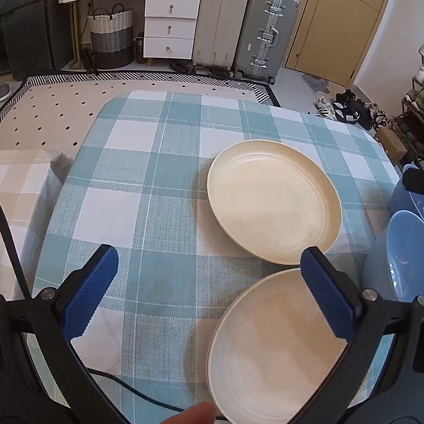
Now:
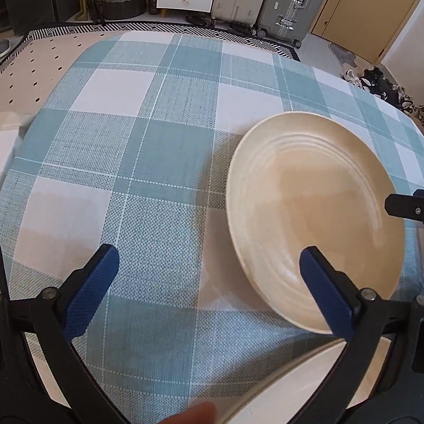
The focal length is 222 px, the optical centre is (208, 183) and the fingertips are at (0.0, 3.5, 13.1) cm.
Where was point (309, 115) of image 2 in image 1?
[262, 141]
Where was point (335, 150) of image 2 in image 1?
[282, 161]
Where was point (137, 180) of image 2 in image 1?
[155, 187]
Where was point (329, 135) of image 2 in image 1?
[277, 153]
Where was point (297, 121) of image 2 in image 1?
[251, 146]
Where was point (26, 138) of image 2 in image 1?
[74, 165]
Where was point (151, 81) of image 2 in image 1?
[156, 128]
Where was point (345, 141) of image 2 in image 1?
[288, 155]
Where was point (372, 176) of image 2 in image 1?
[316, 179]
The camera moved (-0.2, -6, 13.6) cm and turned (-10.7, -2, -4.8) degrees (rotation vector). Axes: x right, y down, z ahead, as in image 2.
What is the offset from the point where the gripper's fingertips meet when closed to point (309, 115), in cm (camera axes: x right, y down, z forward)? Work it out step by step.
Match in image 1: (262, 141)
Lens distortion: too large to triangulate
Depth by eye ≈ 22.7 cm
Right of the camera ≈ 11.5 cm
Down from the camera ≈ -7.8 cm
Offset = (right, down, depth) − fingertips = (11.5, -7.8, 22.7) − (0.0, 3.5, 13.1) = (11.5, -11.3, 9.6) cm
If I closed now, would that point be between the fingertips? no
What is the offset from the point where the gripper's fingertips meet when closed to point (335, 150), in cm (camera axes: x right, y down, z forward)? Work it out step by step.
Match in image 1: (282, 161)
Lens distortion: too large to triangulate
Depth by eye ≈ 24.2 cm
Right of the camera ≈ 15.7 cm
Down from the camera ≈ -4.1 cm
Offset = (right, down, depth) − fingertips = (15.7, -4.1, 24.2) − (0.0, 3.5, 13.1) = (15.7, -7.6, 11.1) cm
If I closed now, would that point be between the fingertips? no
